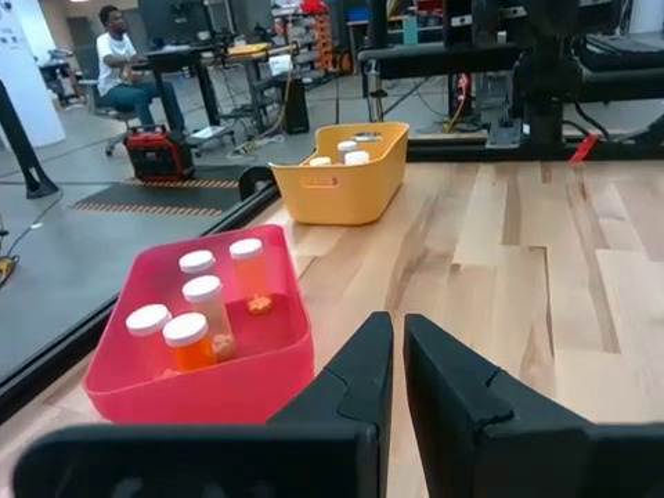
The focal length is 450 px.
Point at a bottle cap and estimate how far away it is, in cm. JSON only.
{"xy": [198, 260], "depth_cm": 37.2}
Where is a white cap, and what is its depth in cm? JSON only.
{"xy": [147, 320], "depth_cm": 29.6}
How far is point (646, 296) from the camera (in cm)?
37.7
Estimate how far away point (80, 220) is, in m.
2.641
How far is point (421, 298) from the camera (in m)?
0.416
